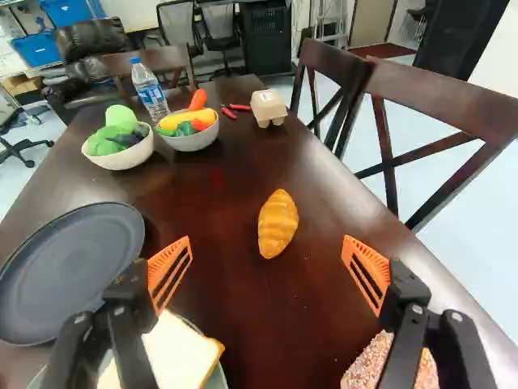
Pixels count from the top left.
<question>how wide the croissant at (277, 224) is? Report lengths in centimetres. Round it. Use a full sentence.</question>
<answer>The croissant at (277, 224) has a width of 7 cm.</answer>
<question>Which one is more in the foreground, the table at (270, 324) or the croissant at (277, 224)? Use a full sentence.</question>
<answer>Out of the table at (270, 324) and the croissant at (277, 224), closest to the camera is the table.</answer>
